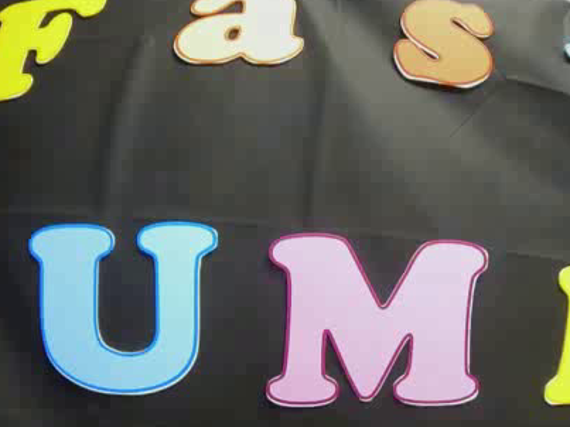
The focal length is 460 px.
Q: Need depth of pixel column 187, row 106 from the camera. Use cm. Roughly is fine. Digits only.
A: 78
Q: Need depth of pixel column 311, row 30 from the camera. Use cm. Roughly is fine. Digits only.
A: 82
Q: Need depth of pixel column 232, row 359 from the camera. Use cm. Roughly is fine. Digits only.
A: 68
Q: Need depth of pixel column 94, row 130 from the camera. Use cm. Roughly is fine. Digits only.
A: 77
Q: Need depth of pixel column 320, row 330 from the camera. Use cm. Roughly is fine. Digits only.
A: 69
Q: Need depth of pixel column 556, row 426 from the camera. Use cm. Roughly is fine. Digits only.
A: 64
